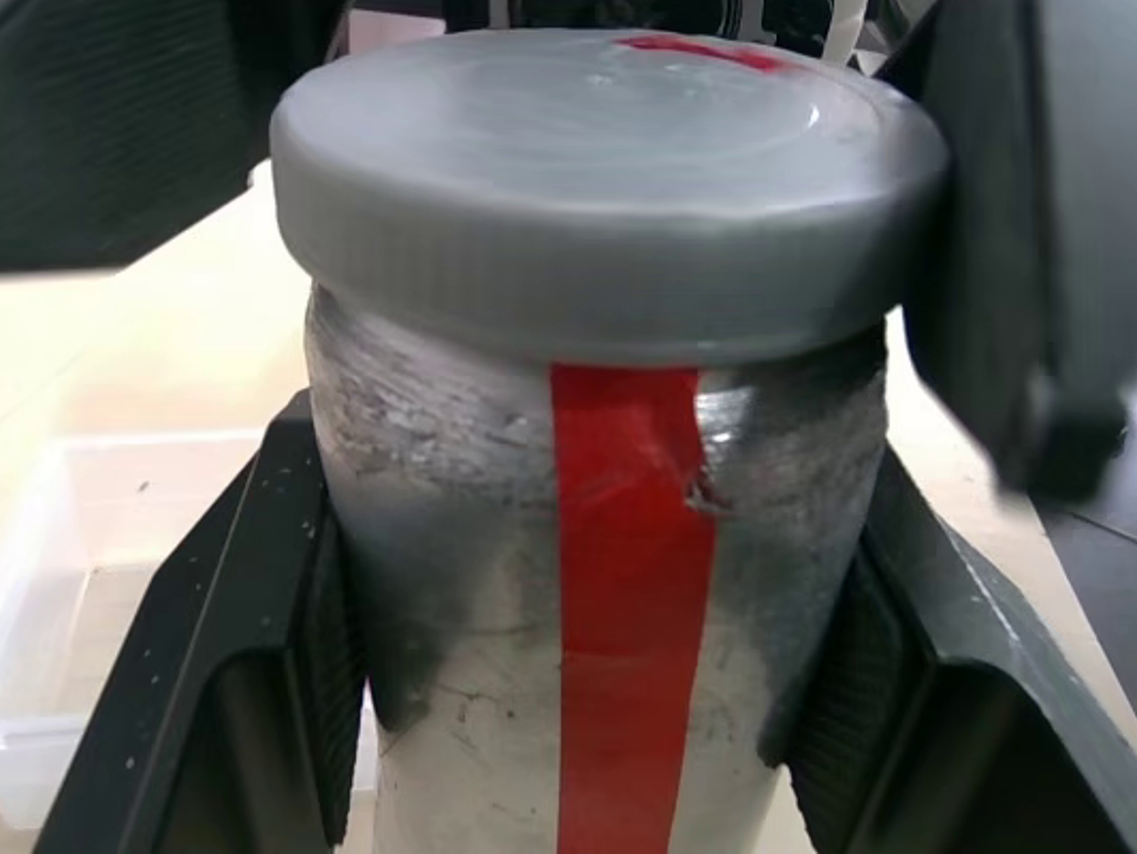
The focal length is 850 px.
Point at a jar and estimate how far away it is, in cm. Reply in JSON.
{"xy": [602, 620], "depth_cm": 5.9}
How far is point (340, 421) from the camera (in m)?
0.06
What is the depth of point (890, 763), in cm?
6.1
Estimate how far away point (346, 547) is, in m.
0.07
